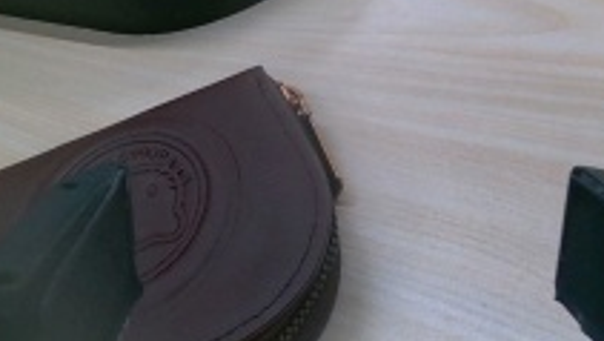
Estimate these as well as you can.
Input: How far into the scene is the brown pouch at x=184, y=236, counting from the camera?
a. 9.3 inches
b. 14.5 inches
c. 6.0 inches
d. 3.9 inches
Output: c. 6.0 inches
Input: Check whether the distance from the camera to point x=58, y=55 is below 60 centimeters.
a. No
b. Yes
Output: b. Yes
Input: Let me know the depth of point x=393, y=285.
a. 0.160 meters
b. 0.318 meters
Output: a. 0.160 meters
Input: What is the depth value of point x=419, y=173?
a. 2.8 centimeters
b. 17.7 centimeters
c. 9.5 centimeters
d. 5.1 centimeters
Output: b. 17.7 centimeters
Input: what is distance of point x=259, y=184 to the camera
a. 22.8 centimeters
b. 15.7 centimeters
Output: b. 15.7 centimeters
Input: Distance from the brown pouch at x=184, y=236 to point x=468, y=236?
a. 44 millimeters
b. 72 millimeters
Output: b. 72 millimeters
